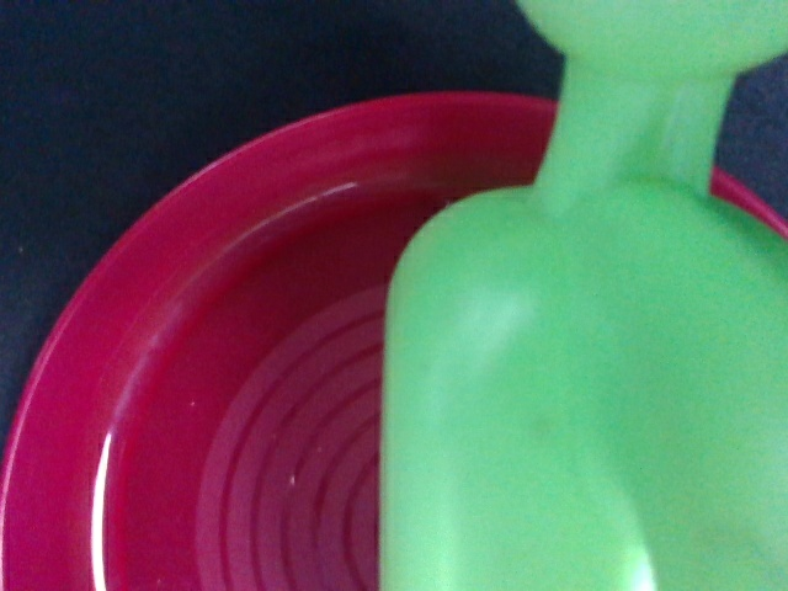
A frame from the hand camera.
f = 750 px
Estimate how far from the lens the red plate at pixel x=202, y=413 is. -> The red plate at pixel x=202, y=413 is at a depth of 6.6 inches.
